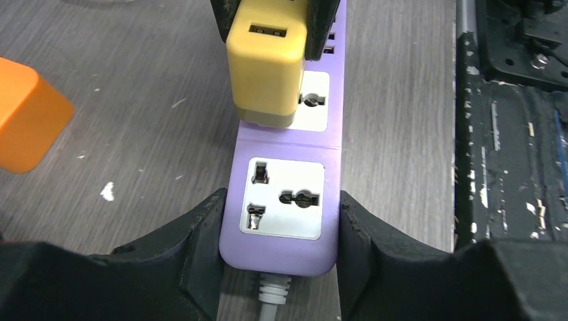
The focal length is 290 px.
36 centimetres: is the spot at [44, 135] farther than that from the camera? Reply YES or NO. NO
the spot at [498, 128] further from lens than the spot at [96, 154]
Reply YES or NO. YES
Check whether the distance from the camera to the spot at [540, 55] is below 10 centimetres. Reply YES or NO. NO
